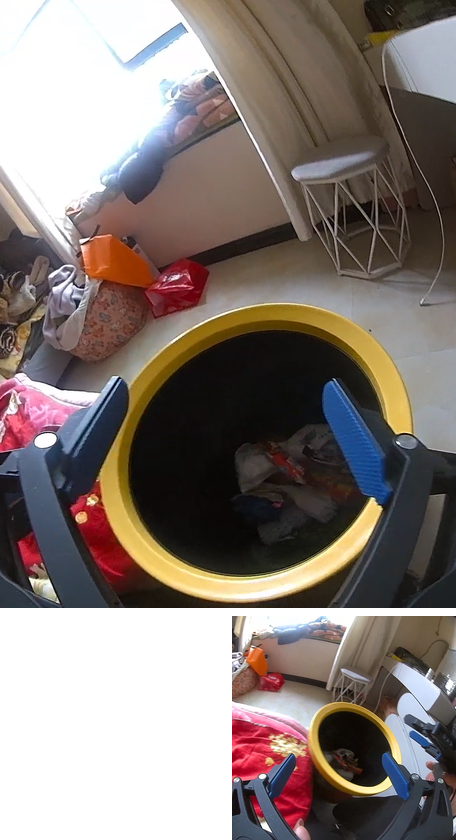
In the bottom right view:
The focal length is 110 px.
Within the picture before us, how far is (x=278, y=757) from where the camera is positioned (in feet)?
0.600

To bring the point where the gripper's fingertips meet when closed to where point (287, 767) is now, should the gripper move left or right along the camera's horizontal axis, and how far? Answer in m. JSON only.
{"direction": "left", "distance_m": 0.044}

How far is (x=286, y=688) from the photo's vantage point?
114.0 centimetres

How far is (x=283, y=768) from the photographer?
3.06 inches

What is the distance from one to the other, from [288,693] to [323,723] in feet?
3.625

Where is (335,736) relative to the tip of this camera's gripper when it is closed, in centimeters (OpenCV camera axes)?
(-2.4, -0.1, 26.0)

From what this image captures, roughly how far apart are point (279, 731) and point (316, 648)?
3.986ft

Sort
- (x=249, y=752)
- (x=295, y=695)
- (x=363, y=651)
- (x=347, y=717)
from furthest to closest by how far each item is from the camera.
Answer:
(x=295, y=695), (x=363, y=651), (x=347, y=717), (x=249, y=752)

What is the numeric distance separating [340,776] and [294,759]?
0.103 metres

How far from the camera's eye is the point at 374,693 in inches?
51.98

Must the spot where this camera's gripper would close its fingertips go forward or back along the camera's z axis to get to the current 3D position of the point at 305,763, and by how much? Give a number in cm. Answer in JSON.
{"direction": "forward", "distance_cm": 8.8}

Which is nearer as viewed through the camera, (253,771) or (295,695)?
(253,771)

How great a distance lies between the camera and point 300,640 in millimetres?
860

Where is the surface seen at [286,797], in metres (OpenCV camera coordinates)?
(-0.102, 0.128, 0.141)

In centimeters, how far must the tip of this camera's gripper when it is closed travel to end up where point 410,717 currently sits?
13.0

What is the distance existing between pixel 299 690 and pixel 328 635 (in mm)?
781

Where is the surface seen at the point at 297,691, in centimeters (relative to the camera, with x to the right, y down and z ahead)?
(-57.2, -45.5, 117.4)

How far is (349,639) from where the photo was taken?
0.754 metres

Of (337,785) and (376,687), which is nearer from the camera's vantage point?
(337,785)

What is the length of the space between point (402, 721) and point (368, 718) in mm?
383

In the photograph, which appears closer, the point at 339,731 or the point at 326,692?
the point at 339,731

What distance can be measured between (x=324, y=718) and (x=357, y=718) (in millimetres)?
134

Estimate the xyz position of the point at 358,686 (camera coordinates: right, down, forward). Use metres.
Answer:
(0.163, -0.463, 1.102)

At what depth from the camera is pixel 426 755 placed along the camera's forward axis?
0.369m

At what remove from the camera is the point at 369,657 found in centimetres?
97.8

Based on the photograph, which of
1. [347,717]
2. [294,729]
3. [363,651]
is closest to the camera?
[294,729]

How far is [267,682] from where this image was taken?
3.175 feet
